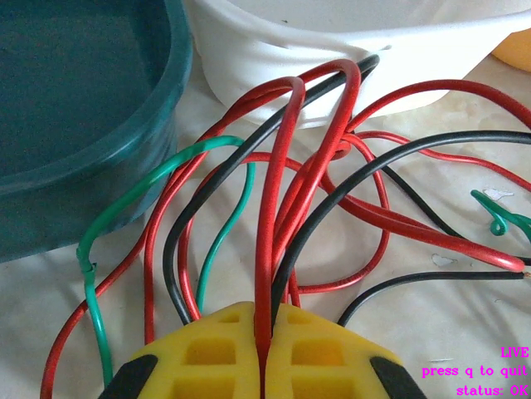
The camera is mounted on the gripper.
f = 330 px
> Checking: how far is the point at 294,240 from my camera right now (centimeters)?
7.7cm
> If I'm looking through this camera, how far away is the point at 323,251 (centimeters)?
14.1cm
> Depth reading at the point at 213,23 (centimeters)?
10.5cm
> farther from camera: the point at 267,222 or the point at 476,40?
The point at 476,40
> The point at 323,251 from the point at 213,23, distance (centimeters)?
9.7cm
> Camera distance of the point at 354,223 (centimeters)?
14.9cm
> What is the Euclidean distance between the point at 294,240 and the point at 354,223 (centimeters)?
8.0cm
